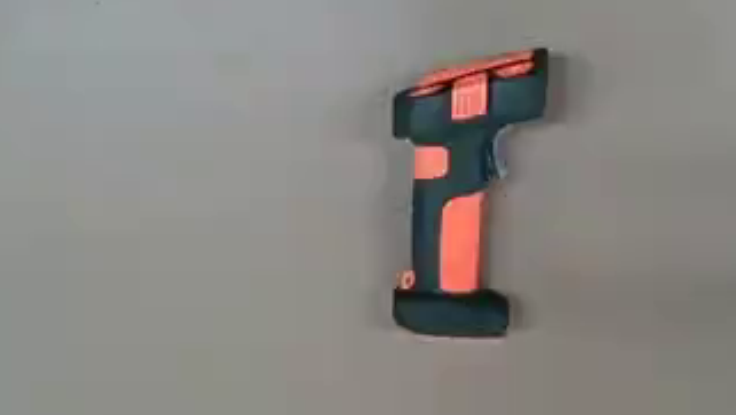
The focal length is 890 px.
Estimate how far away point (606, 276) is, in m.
0.62
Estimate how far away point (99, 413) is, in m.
0.64
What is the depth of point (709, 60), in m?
0.60
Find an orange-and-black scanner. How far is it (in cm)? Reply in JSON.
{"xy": [452, 115], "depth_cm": 56.0}
